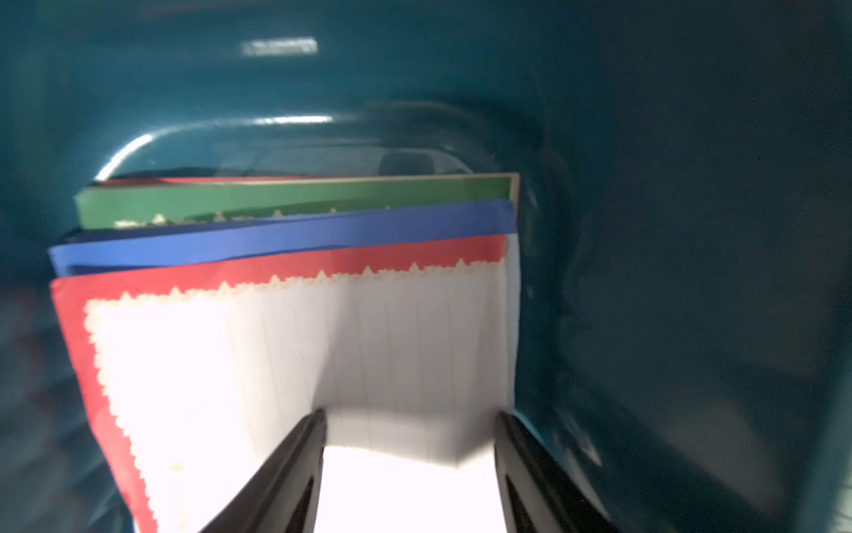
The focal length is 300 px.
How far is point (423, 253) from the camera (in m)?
0.085
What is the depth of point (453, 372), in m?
0.093
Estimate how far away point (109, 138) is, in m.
0.077
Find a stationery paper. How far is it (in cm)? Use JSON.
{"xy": [211, 350], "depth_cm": 8.8}
